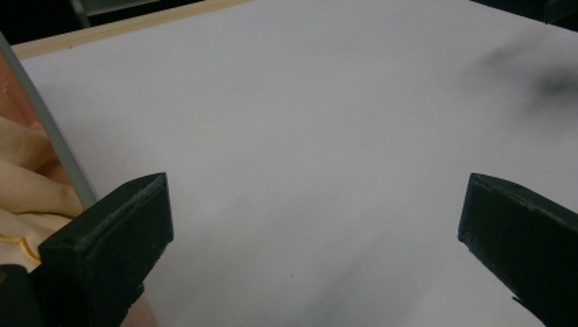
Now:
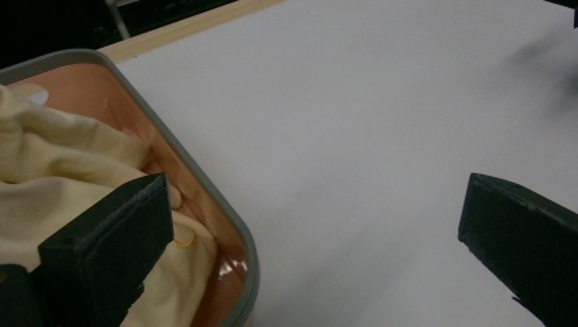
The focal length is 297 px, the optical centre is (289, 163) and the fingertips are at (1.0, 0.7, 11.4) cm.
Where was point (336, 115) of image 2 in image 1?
[294, 113]
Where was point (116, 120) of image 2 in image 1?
[21, 110]
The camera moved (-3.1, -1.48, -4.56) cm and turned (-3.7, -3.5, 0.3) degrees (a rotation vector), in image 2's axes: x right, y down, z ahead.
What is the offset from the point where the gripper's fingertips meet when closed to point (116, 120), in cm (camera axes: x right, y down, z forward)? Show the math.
In image 1: (21, 110)
Lens distortion: small
Without the rotation = (21, 110) rotated by (3.7, 3.5, -0.3) degrees = (49, 95)
Disparity in x = 49 − 116 = -67 px
Pixels from centre = 49 − 289 = -240 px
Depth = (focal length × move right − pixels from centre × move ahead) ÷ disparity = (297 × (-3.1) − (-240) × (-4.56)) ÷ (-67) = (-920.7 − 1094.4) ÷ (-67) = -2015.1 ÷ (-67) = 30.1 cm
Right of the camera = (x − centre x) × depth ÷ focal length = (116 − 289) × 30.1 ÷ 297 = -17.5 cm
Down from the camera = (y − centre y) × depth ÷ focal length = (120 − 163) × 30.1 ÷ 297 = -4.4 cm
From the fingertips = (right, down, depth) − fingertips = (-17.5, -4.4, 30.1) − (1.0, 0.7, 11.4) = (-18.5, -5.1, 18.7) cm
Between the fingers? no
